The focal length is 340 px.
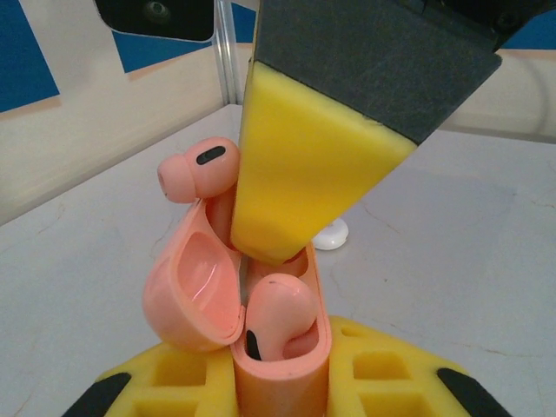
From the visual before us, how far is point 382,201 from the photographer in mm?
441

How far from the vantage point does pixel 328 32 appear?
0.219 ft

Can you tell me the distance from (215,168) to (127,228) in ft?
1.312

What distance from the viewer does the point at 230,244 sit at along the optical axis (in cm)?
8.7

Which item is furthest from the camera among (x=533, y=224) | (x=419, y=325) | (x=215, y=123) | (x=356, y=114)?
(x=215, y=123)

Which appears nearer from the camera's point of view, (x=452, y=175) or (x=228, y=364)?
(x=228, y=364)

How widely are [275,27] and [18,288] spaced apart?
1.391 ft

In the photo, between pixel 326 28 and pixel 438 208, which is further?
pixel 438 208

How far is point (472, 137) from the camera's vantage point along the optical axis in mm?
575

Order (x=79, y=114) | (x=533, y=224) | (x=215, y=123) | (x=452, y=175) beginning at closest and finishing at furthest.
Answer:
1. (x=533, y=224)
2. (x=452, y=175)
3. (x=79, y=114)
4. (x=215, y=123)

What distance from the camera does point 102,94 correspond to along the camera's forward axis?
581mm

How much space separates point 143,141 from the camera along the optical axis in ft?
2.211

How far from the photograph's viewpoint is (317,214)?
7.3 cm

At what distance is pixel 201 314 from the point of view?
0.199ft

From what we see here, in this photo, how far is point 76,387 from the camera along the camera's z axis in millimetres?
267

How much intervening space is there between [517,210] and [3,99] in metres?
0.682

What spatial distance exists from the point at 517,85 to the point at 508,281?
1.351 ft

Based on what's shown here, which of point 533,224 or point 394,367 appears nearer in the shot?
point 394,367

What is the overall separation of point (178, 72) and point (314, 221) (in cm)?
73.4

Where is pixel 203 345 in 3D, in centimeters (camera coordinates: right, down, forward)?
(-1.4, 2.5, 6.2)

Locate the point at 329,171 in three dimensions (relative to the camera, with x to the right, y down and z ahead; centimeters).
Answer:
(1.0, -0.7, 6.8)

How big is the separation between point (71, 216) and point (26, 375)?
0.242 metres

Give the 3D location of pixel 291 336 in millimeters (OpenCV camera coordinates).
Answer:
(3, 27, 71)
